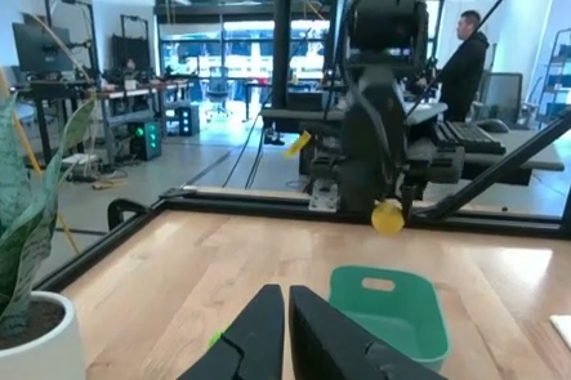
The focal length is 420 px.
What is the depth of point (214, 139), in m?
5.126
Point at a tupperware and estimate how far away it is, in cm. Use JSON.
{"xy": [389, 314], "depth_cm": 45.5}
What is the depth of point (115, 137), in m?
4.489
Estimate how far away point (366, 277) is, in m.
0.455
